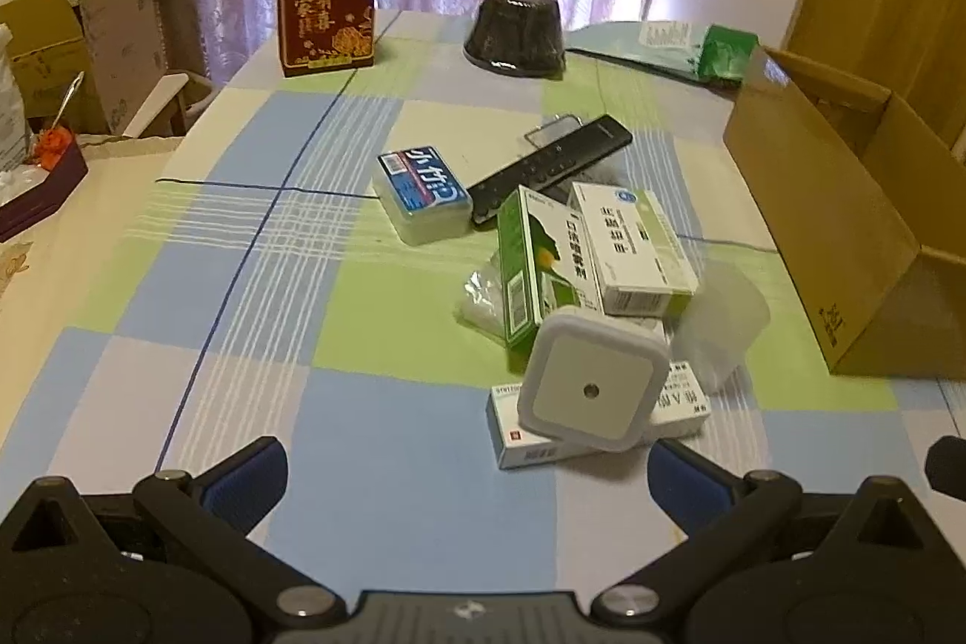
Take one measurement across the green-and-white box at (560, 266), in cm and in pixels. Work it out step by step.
True span ≈ 6.2 cm
Endpoints: (500, 272), (593, 264)
Span in the image = sqrt((593 - 500)^2 + (272 - 264)^2) = 93 px
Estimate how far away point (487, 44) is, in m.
0.602
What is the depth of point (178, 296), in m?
0.346
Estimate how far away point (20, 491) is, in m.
0.232
